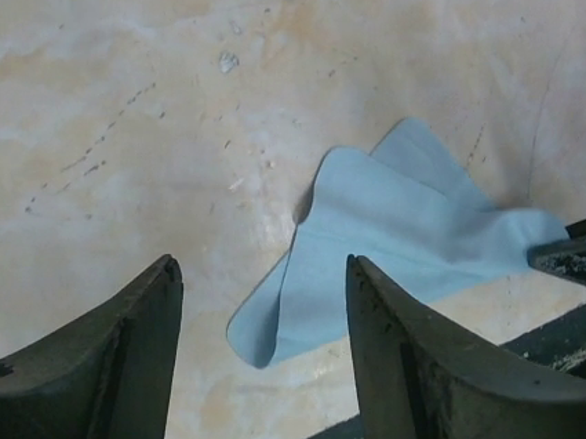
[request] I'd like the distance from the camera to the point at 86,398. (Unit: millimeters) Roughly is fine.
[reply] About 71 mm.
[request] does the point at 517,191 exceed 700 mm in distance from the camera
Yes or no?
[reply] No.
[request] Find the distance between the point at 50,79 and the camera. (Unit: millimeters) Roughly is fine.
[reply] About 192 mm.
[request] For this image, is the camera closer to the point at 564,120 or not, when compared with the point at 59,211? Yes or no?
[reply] No.
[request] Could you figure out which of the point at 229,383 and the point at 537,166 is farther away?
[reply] The point at 537,166.
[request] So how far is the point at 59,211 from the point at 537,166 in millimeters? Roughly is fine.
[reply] About 234 mm.
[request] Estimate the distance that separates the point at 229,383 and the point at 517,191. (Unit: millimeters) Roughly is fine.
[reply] About 174 mm.
